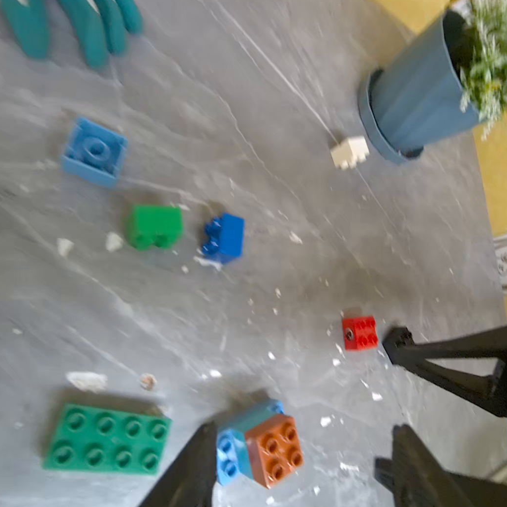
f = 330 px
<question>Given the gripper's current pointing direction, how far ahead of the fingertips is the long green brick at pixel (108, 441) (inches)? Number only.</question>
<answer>2.7</answer>
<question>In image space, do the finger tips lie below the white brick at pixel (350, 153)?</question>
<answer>yes</answer>
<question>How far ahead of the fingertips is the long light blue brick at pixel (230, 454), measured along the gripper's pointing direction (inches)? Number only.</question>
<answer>3.6</answer>
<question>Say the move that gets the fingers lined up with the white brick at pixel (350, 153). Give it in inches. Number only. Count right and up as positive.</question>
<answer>(2.4, 0.6)</answer>
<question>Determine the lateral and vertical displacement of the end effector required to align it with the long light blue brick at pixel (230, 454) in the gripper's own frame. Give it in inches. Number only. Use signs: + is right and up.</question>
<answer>(-2.0, -5.5)</answer>
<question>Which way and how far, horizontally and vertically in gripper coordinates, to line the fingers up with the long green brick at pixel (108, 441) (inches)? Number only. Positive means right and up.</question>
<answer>(-4.5, -3.7)</answer>
